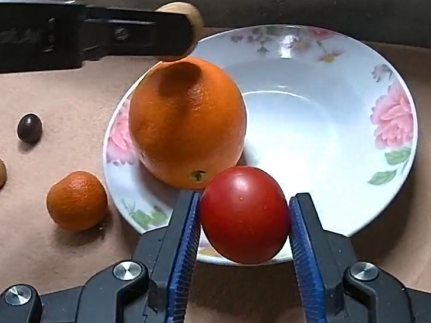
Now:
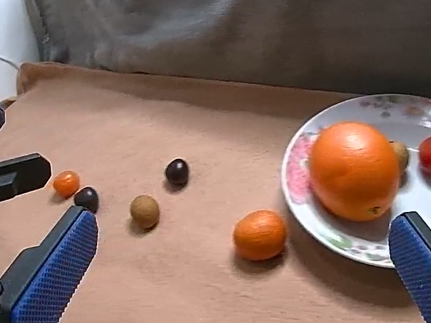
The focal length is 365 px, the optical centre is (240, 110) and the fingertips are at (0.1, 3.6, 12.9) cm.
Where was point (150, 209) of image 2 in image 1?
out of view
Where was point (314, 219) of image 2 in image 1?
[132, 184]
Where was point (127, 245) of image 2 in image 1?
out of view
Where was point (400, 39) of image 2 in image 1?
out of view
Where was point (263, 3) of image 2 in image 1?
out of view
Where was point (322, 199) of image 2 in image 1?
[141, 160]
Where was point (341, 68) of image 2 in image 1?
out of view
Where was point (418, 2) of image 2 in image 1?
out of view
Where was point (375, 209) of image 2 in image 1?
[198, 174]
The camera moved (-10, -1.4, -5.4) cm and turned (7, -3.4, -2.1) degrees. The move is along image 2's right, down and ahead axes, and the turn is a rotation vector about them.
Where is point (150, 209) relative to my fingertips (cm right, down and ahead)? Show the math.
Match in image 1: out of view, so can't triangulate
Depth by eye ~ 28.0 cm
Right of the camera ~ -7.2 cm
Down from the camera ~ 8.0 cm
From the fingertips = (right, down, depth) - fingertips = (-7.2, 8.0, 28.0) - (0.1, 3.6, 12.9) = (-7.3, 4.4, 15.1) cm
Would the fingertips close on that exact spot? no
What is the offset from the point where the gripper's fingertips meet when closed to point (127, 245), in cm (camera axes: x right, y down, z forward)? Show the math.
Match in image 1: out of view, so can't triangulate
Depth by eye ~ 27.0 cm
Right of the camera ~ -9.1 cm
Down from the camera ~ 11.0 cm
From the fingertips = (right, down, depth) - fingertips = (-9.1, 11.0, 27.0) - (0.1, 3.6, 12.9) = (-9.2, 7.4, 14.1) cm
Would the fingertips close on that exact spot? no
